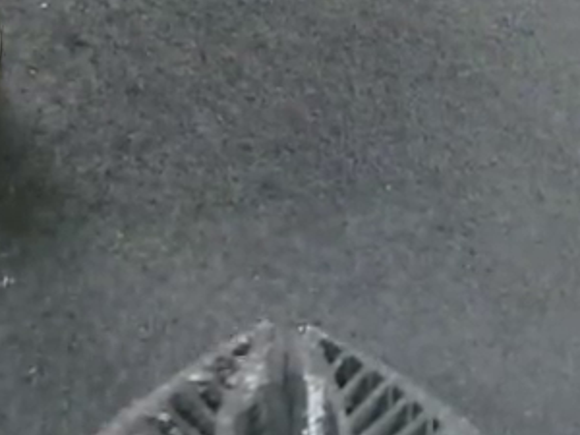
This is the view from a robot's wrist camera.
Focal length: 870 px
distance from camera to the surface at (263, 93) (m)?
0.212 m
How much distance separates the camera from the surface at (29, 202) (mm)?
189 mm
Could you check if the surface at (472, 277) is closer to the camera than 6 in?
No
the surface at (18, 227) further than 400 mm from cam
No
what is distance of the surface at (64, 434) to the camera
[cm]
17.1 cm
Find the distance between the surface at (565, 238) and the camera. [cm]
21.2 cm
